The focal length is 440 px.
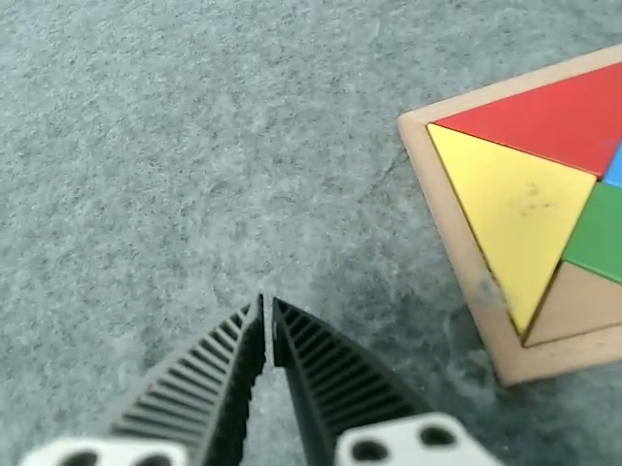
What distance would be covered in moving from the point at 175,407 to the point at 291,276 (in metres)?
0.093

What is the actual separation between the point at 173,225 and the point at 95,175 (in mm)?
53

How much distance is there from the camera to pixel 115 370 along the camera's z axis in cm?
17.5

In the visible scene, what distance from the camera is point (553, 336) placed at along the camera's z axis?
0.132 metres

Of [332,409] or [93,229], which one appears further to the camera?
[93,229]

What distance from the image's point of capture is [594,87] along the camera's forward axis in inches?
6.03

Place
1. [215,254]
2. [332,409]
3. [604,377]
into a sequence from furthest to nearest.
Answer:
[215,254], [604,377], [332,409]

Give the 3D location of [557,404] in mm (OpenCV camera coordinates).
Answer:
(77, 53, 133)

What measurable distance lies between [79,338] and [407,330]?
13.3cm

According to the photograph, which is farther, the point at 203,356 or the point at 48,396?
the point at 48,396

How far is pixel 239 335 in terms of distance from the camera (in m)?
0.107

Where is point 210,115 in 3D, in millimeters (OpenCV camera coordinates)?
(-44, -55, 212)

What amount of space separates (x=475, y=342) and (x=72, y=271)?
0.549 ft

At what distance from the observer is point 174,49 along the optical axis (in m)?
0.235

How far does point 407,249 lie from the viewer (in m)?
0.166

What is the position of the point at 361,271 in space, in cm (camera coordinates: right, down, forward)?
(2.2, 1.6, 16.8)

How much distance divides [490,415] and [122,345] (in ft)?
0.450

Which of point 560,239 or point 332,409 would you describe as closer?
point 332,409

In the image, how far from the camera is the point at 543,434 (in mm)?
132

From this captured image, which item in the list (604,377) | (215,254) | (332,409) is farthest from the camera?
(215,254)

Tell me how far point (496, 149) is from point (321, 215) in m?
0.069

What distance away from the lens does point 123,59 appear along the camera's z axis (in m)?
0.241

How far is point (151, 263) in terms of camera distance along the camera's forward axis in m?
0.190
